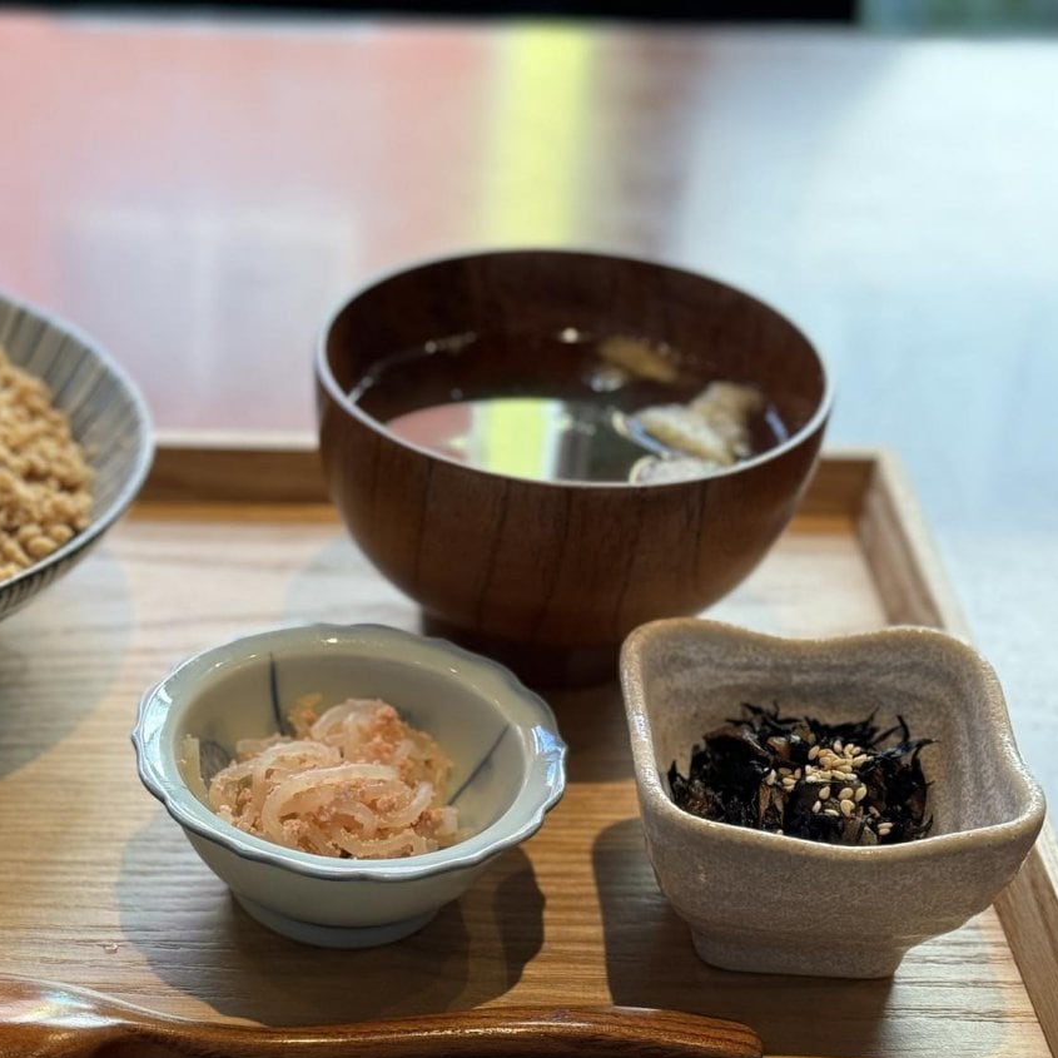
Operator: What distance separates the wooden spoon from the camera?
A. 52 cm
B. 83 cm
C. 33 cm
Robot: A
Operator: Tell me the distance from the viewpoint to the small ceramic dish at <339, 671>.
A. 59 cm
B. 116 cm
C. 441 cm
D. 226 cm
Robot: A
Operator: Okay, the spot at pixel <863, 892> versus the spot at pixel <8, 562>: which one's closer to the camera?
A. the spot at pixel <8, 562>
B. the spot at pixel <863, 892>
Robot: B
